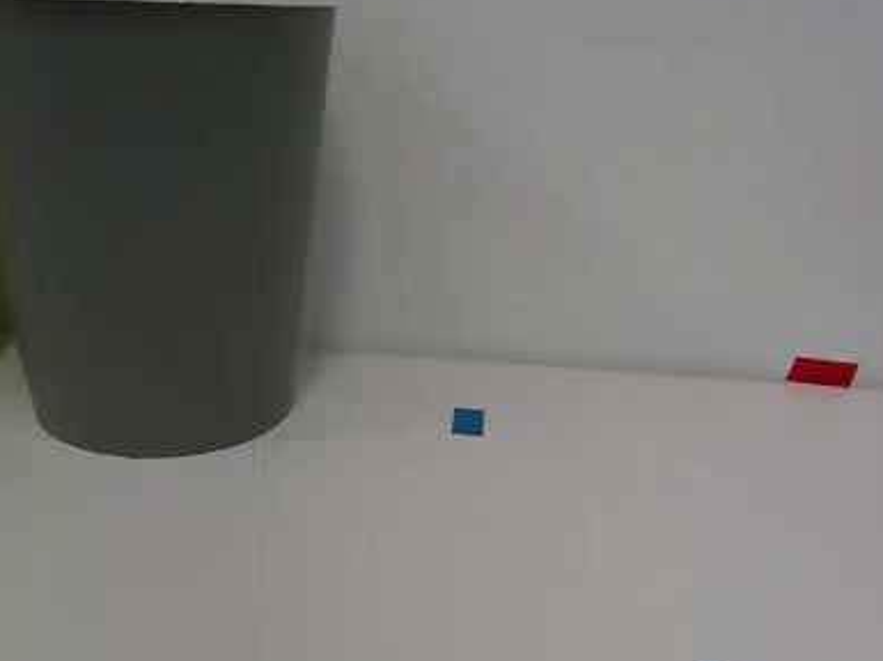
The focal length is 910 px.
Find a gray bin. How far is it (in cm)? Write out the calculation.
Location: (150, 214)
Edges: (124, 453), (138, 3)
Apparent size = sqrt((138 - 124)^2 + (453 - 3)^2) = 450 px
Physical size ≈ 22.4 cm
Distance from the camera = focal length * physical size / apparent size = 910 * 22.4 / 450 = 45.3 cm
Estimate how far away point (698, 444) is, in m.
0.540
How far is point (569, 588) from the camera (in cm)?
39.9
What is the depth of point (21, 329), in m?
0.482
